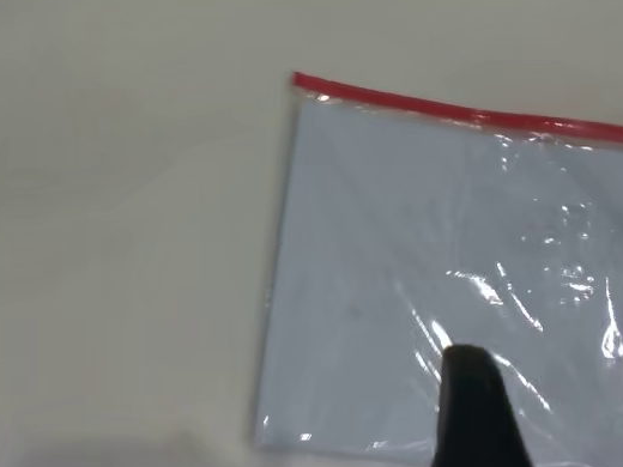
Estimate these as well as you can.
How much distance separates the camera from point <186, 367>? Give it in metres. 0.415 m
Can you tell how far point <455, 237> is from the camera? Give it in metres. 0.455 m
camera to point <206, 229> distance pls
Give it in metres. 0.442 m
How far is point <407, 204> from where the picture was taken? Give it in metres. 0.460 m
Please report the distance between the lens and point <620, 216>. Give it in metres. 0.460 m
